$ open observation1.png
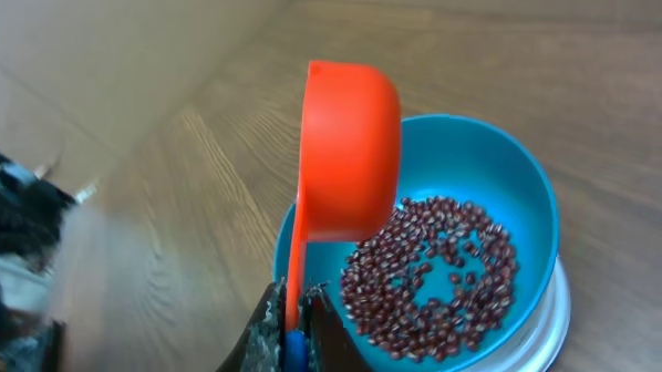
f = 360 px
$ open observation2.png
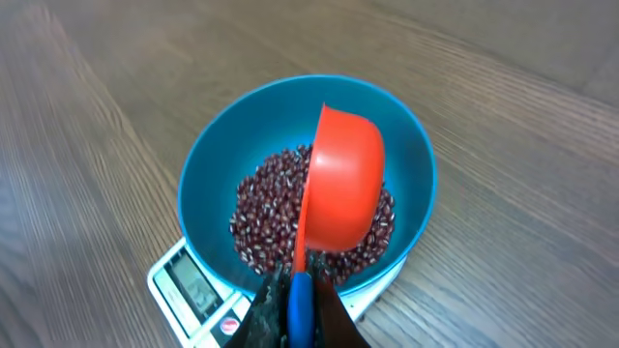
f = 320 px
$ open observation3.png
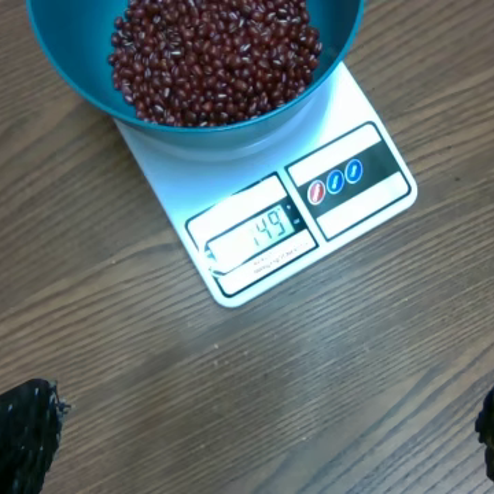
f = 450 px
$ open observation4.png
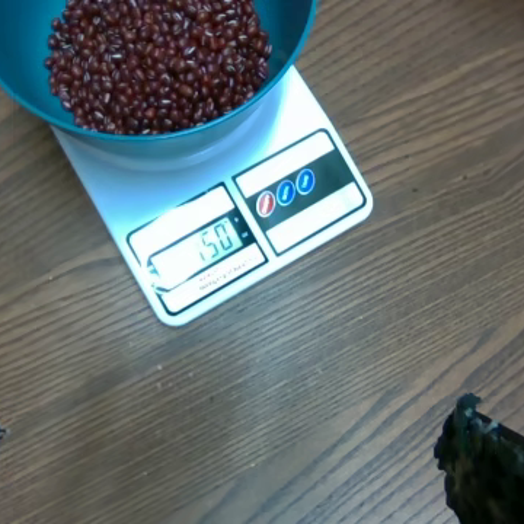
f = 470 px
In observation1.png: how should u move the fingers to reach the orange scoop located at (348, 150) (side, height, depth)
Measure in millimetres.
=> right: 11, up: 37 and forward: 17
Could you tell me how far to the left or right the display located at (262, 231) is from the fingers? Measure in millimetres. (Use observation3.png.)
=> left: 9
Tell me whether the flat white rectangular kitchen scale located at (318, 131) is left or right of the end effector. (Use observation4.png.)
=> right
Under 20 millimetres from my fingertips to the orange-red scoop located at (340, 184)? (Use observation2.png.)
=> no
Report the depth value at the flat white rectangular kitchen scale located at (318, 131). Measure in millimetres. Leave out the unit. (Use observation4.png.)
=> 297
